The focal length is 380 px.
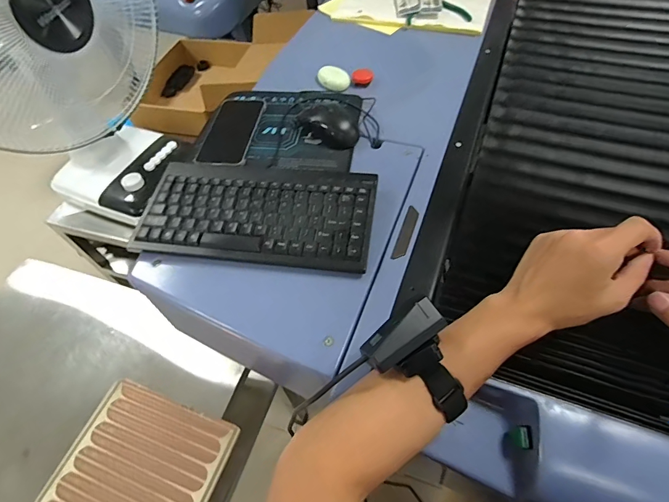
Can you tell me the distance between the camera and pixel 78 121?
2.737ft

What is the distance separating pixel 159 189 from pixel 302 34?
0.496 meters

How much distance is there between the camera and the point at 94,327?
735 millimetres

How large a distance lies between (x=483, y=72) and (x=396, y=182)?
0.323 metres

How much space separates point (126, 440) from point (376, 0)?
993 millimetres

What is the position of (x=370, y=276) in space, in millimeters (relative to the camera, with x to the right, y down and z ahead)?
(42, 29, 441)

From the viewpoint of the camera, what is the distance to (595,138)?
0.563 meters

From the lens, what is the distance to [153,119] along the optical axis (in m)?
1.124

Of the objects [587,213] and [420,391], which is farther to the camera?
[587,213]

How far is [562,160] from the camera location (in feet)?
1.774

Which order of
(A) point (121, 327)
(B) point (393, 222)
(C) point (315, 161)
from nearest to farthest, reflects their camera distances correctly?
1. (B) point (393, 222)
2. (C) point (315, 161)
3. (A) point (121, 327)

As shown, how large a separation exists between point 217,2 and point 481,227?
4.545 ft

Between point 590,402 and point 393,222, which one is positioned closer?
point 590,402

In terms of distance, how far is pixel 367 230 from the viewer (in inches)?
18.01

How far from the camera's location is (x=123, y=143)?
978mm

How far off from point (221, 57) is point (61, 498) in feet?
4.146

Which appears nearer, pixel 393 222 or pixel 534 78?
pixel 393 222

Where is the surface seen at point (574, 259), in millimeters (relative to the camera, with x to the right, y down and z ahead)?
(199, 7, 319)

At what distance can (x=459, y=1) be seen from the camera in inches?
32.72

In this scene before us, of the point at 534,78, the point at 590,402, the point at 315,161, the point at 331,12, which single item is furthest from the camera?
the point at 331,12

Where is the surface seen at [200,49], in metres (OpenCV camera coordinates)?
(-0.452, -0.679, 1.289)

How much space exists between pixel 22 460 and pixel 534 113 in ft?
3.198

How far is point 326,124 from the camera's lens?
1.875ft
